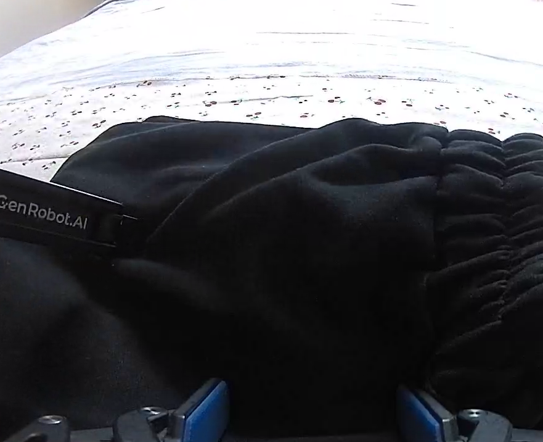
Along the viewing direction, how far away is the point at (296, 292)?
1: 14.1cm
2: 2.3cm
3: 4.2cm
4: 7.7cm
1

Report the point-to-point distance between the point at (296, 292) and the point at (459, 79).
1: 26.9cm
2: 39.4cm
2

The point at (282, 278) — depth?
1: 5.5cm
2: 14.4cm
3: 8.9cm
2

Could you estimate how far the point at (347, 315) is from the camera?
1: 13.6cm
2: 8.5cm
1

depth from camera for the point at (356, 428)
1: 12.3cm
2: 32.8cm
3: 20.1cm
1

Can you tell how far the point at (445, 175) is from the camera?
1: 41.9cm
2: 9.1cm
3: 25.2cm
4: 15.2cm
4

